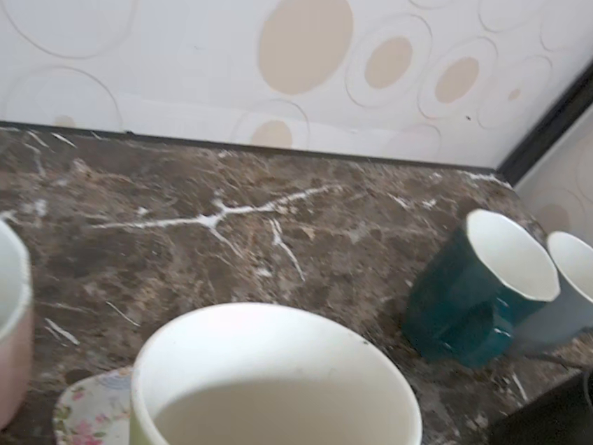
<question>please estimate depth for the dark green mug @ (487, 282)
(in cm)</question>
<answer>34.0</answer>
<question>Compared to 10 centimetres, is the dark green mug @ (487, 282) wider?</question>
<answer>Nope.</answer>
